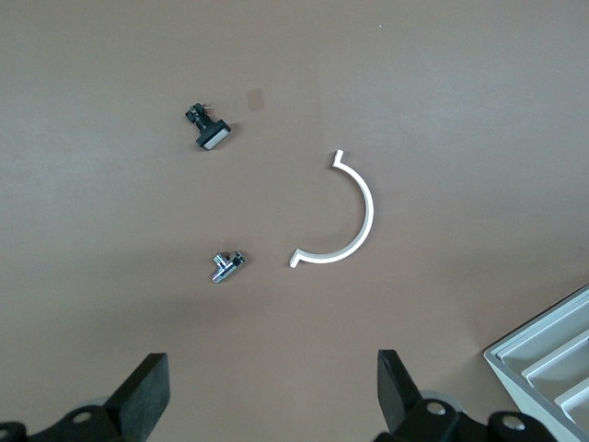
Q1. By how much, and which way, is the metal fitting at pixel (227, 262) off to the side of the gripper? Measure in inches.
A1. For the metal fitting at pixel (227, 262): 3.9 in left.

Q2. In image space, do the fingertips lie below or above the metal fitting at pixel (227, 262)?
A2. In the photo, the fingertips are below the metal fitting at pixel (227, 262).

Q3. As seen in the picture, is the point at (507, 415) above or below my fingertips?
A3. The point at (507, 415) appears below the fingertips in the picture.

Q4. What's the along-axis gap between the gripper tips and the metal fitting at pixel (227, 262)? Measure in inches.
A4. The metal fitting at pixel (227, 262) is 15.4 in ahead.

